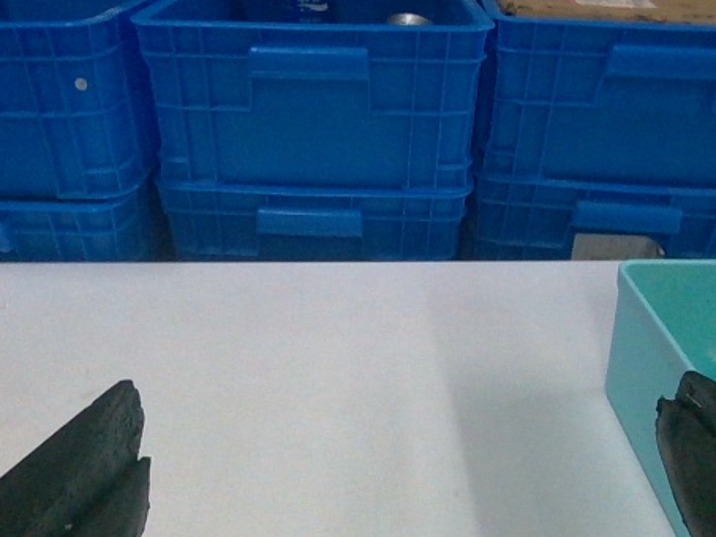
point <647, 274> range from camera: 16.4 inches
direct distance point <397, 299>–the box near <647, 340>: 8.8 inches
point <678, 477> observed depth: 4.0 inches
direct distance point <176, 138>–point <435, 431>: 14.3 inches
